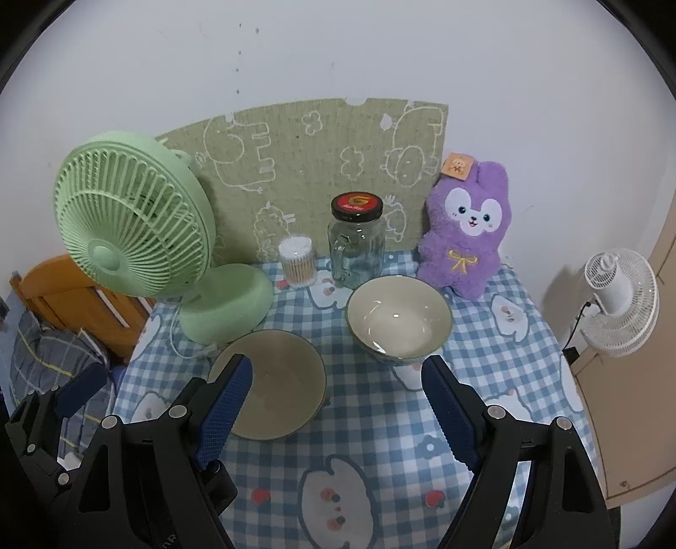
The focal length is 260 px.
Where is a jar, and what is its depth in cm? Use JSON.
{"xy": [355, 227], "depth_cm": 33.2}
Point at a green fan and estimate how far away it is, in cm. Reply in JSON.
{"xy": [134, 216], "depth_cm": 15.7}
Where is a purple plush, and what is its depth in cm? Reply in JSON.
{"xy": [470, 214], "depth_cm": 32.4}
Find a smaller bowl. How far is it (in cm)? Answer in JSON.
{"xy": [400, 319], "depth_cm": 33.0}
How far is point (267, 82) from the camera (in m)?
0.260
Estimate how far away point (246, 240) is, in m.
0.444
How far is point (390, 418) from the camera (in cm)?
26.8
